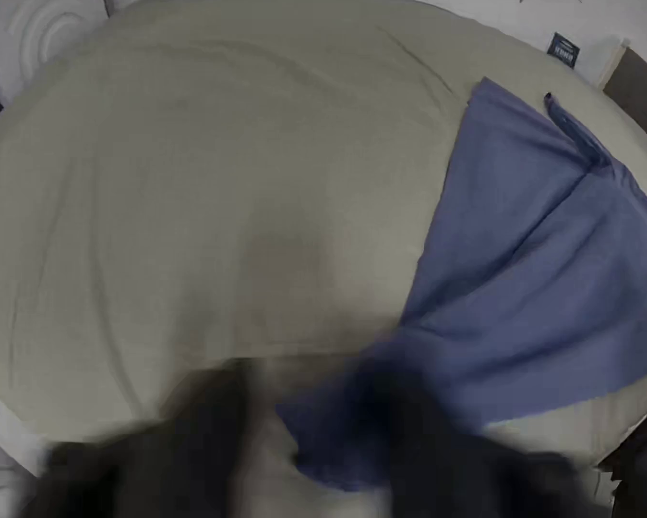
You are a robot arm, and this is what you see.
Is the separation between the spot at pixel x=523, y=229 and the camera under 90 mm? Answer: No
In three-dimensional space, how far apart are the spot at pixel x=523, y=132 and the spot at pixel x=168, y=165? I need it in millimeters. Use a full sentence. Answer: The straight-line distance between the spot at pixel x=523, y=132 and the spot at pixel x=168, y=165 is 349 mm.
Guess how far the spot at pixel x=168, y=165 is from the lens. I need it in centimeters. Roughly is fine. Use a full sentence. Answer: From where the picture was taken, the spot at pixel x=168, y=165 is about 17 cm away.
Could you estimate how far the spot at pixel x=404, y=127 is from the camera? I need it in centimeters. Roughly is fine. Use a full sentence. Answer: In camera coordinates, the spot at pixel x=404, y=127 has a depth of 21 cm.
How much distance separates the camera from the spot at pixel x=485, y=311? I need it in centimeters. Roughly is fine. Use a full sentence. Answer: The spot at pixel x=485, y=311 lies at roughly 15 cm from the camera.
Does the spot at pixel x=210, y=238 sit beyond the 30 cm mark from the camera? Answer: No
